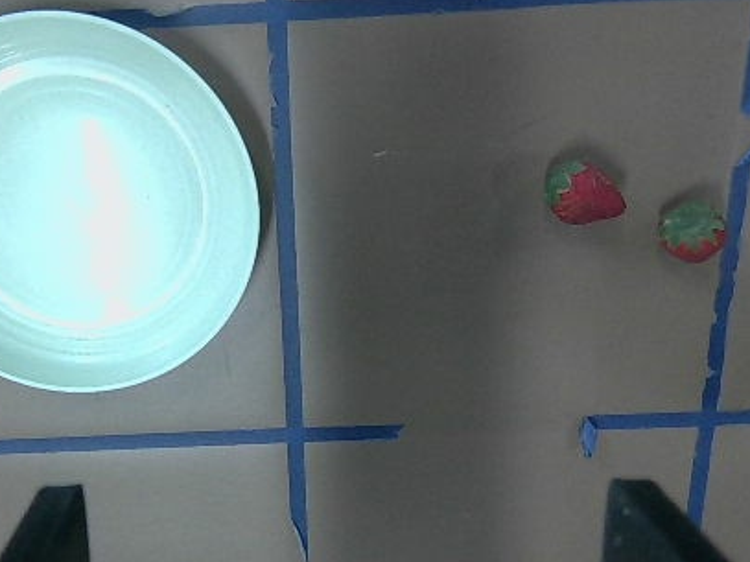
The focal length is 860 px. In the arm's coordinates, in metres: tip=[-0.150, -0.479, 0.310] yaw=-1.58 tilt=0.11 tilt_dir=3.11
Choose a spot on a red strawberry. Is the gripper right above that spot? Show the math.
Red strawberry: pixel (581, 194)
Where the gripper would land: (317, 182)
Error right in the image ≈ 0.130 m
Error up in the image ≈ -0.003 m
Image right, in the arm's axes = (cos(yaw), sin(yaw)) = (cos(-1.58), sin(-1.58)) = (-0.009, -1.000)
Image up, in the arm's axes = (-sin(yaw), cos(yaw)) = (1.000, -0.009)
Move = error right × image right + error up × image up = 0.130 × (-0.009, -1.000) + (-0.003) × (1.000, -0.009) = (-0.004, -0.130) m
New position = tip + move = (-0.150, -0.479) + (-0.004, -0.130) = (-0.154, -0.609) m
Distance to move = √((-0.004)² + (-0.130)²) = 0.130 m
Lined up (within 0.02 m)? 0.130 ≥ 0.02, so no
